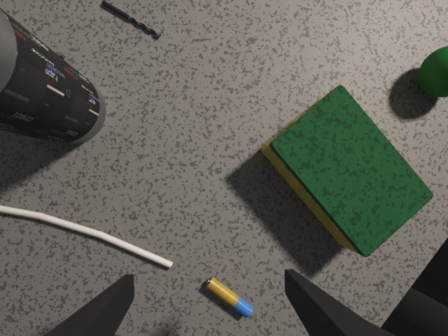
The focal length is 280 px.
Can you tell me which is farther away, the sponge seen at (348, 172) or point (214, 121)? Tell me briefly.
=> Point (214, 121), it's more distant.
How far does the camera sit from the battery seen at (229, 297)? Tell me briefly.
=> Somewhere near 9.2 inches.
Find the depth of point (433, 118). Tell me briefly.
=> Roughly 10.2 inches from the viewpoint.
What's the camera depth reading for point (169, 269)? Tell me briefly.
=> It's roughly 9.5 inches from the lens.
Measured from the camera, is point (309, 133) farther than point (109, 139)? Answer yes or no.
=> No
